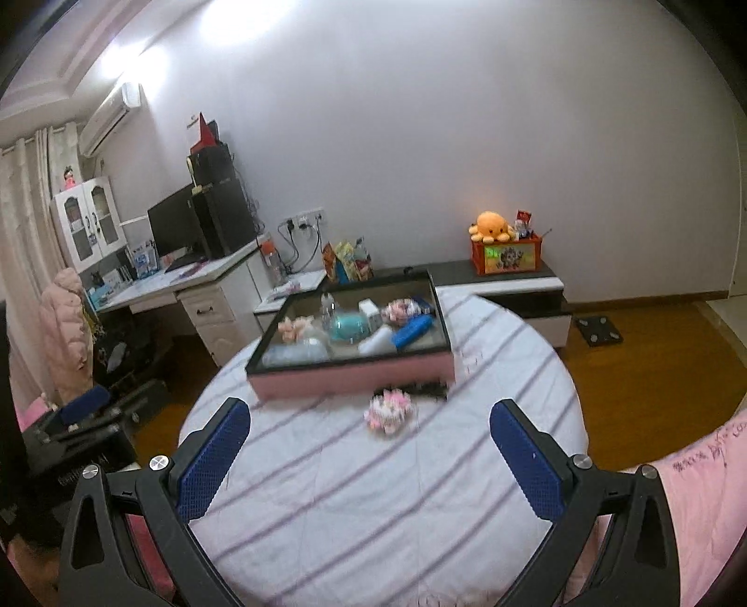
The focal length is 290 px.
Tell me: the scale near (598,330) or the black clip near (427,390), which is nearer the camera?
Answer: The black clip is nearer the lens.
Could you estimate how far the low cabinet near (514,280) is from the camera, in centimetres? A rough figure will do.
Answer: It's 115 centimetres away.
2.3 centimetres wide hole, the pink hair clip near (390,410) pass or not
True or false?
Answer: False.
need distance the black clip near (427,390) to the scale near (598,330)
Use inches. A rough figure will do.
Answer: I get 61 inches.
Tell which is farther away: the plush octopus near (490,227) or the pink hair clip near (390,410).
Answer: It would be the plush octopus.
